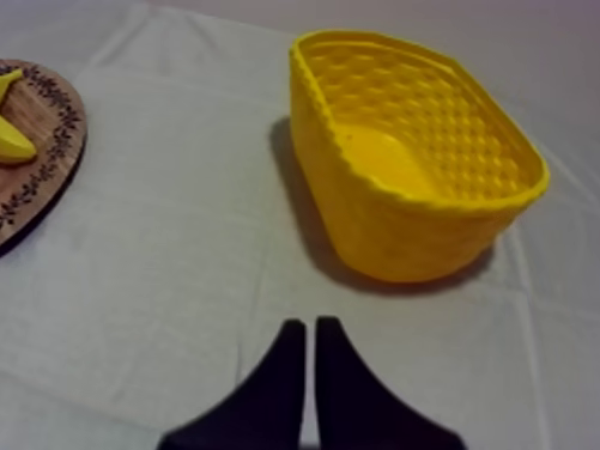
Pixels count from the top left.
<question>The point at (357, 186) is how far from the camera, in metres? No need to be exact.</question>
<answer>0.27 m.</answer>
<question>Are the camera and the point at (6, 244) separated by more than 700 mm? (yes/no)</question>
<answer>No</answer>
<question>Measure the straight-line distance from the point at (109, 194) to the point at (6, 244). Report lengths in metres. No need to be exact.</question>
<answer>Best guess: 0.09 m.</answer>
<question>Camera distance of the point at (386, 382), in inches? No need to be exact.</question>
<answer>Estimated at 11 in.</answer>
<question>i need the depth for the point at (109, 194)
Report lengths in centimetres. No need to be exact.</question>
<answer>34 cm.</answer>
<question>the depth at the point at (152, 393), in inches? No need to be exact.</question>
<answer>The camera is 10 in from the point at (152, 393).</answer>
